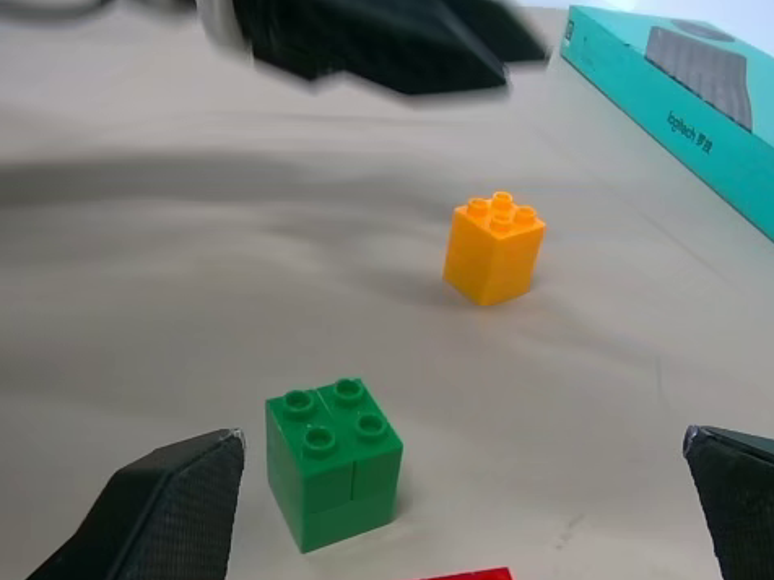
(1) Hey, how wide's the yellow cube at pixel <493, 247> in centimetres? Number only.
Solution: 3.9
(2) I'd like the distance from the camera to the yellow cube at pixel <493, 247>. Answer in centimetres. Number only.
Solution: 26.4
